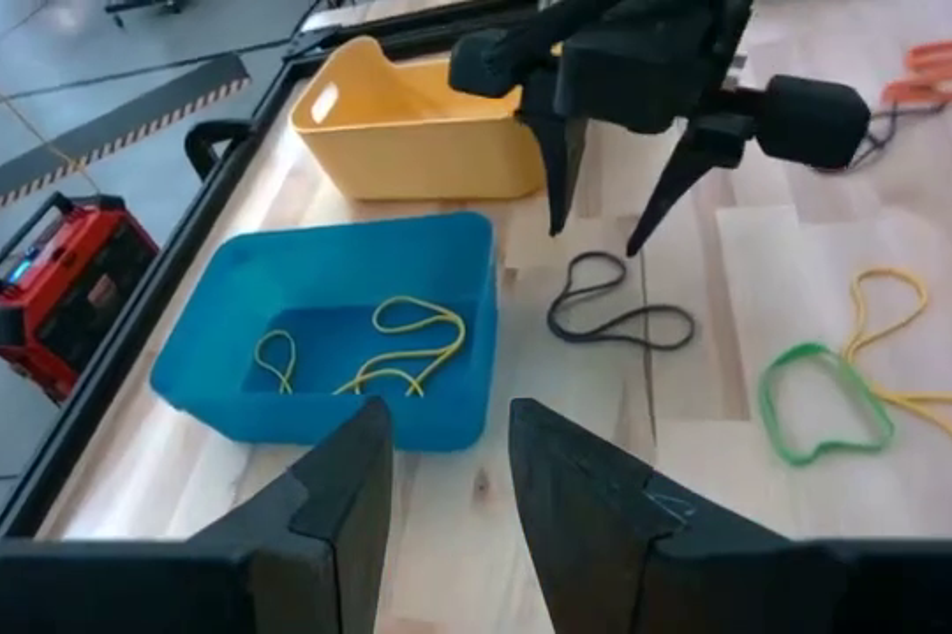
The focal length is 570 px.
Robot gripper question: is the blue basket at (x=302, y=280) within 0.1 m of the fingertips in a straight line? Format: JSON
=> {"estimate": false}
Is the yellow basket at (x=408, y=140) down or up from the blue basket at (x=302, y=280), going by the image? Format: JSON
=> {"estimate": "up"}
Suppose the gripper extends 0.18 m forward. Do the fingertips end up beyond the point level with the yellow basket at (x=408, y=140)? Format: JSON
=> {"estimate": false}
